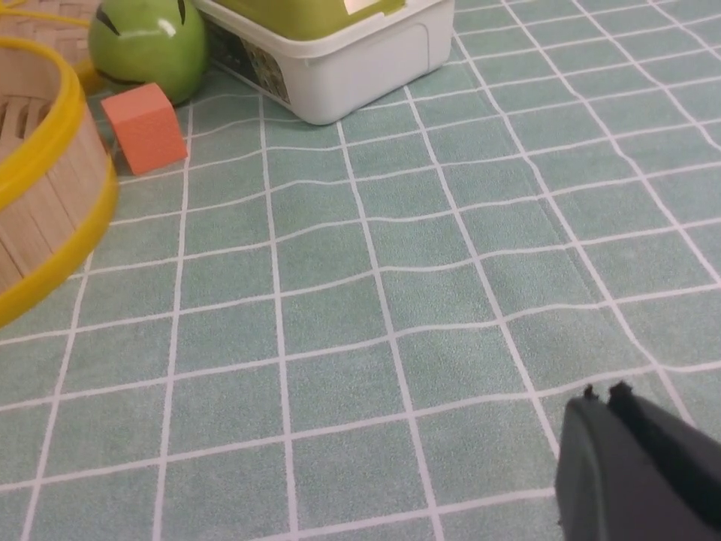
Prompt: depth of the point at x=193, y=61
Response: 44.3 centimetres

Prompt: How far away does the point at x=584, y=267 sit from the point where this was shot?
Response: 31.8 centimetres

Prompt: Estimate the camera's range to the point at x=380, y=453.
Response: 25.4 centimetres

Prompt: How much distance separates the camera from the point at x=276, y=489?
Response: 24.8 centimetres

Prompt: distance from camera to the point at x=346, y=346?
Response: 29.4 centimetres

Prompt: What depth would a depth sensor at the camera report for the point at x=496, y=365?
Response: 27.9 centimetres

